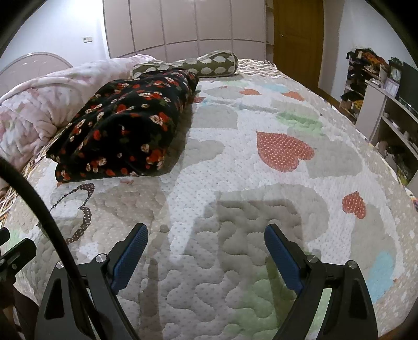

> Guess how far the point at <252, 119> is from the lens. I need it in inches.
10.7 inches
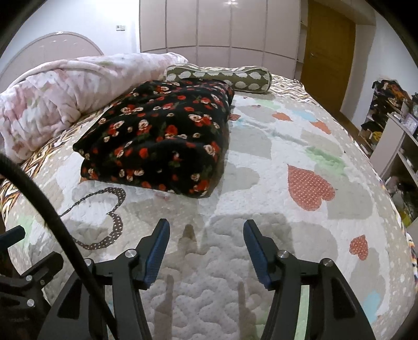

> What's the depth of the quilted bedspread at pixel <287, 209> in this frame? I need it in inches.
7.3 inches
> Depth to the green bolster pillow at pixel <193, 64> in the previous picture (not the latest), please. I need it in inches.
18.9 inches
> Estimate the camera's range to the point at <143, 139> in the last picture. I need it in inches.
7.2 inches
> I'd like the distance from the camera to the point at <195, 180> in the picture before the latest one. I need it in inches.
7.1 inches
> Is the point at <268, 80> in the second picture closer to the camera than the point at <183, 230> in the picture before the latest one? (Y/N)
N
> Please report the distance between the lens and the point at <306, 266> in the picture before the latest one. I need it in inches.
2.4 inches
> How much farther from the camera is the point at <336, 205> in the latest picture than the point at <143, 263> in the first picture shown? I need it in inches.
2.7 inches
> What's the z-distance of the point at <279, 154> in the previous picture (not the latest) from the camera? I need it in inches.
7.9 inches
